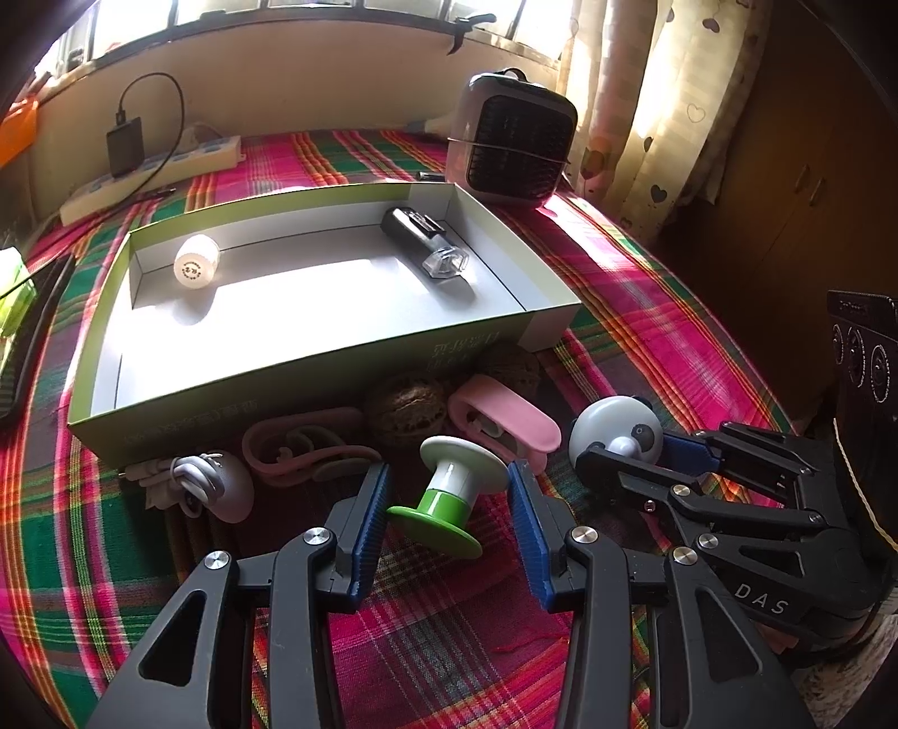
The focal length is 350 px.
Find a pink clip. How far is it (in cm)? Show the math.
Pixel: (505, 418)
Opposite edges: (454, 392), (550, 452)
Size in pixels = √((550 - 454)² + (452 - 392)²) = 113 px
True size ≈ 4.5 cm
Distance = focal length · true size / size in pixels = 350 · 4.5 / 113 = 13.9 cm
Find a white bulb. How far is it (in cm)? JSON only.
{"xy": [195, 264], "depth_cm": 14.9}
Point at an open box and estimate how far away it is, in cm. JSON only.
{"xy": [315, 368], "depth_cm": 11.3}
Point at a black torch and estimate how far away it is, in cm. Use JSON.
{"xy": [424, 241], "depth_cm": 20.0}
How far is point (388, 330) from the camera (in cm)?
17.5
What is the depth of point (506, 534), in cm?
12.6
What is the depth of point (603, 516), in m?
0.14
